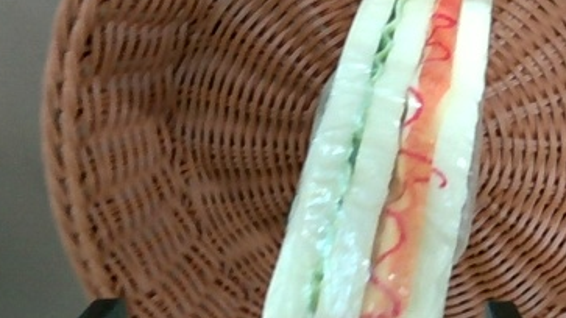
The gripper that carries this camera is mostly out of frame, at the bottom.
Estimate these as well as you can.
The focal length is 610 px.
Q1. What's the distance between the gripper's fingertips and the wrapped triangular sandwich at (387,186)?
A1. 4.5 centimeters.

